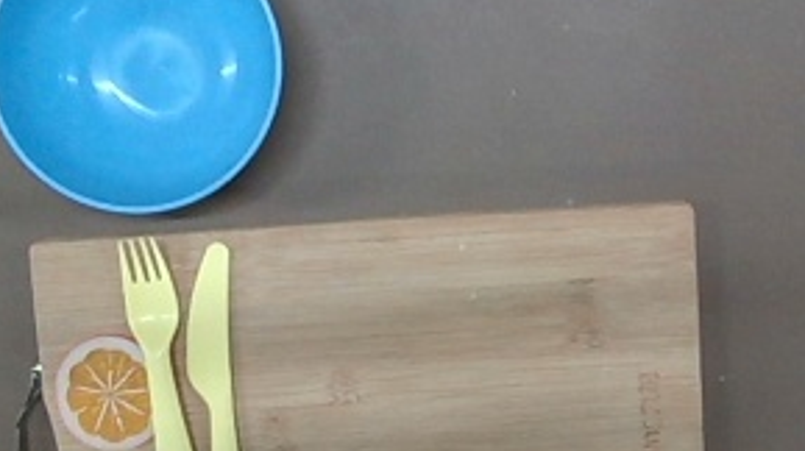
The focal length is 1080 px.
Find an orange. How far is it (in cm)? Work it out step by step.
Location: (98, 393)
Edges: (103, 338), (103, 449)
Size in pixels = 449 - 338 = 111 px
True size ≈ 5.7 cm
Distance from the camera = focal length * true size / size in pixels = 1080 * 5.7 / 111 = 55.5 cm
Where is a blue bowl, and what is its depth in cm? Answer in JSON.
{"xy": [132, 32], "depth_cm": 52.1}
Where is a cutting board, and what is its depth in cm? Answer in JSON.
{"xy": [472, 388], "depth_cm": 53.9}
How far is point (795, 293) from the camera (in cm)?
54.7
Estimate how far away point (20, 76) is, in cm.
49.7
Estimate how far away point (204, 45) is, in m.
0.52
